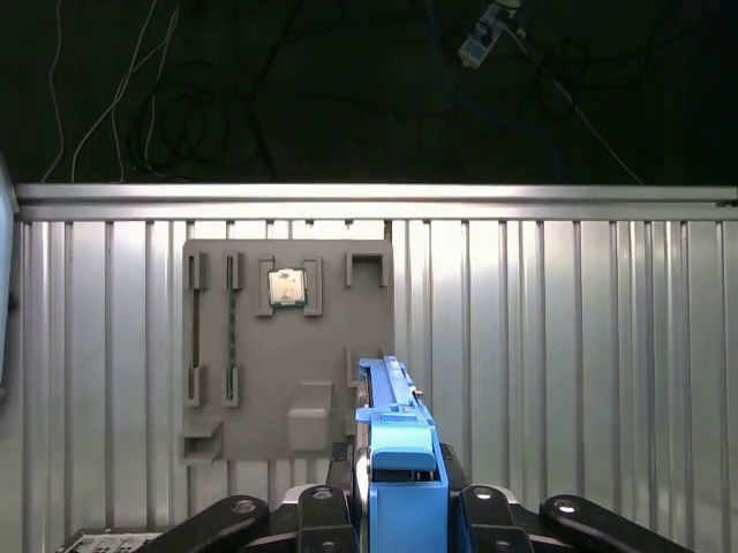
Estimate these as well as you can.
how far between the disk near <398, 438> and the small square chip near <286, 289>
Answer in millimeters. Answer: about 325 millimetres
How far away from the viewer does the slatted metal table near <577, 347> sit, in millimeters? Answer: about 477 millimetres
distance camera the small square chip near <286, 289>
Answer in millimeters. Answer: about 441 millimetres
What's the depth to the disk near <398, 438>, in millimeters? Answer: about 130 millimetres
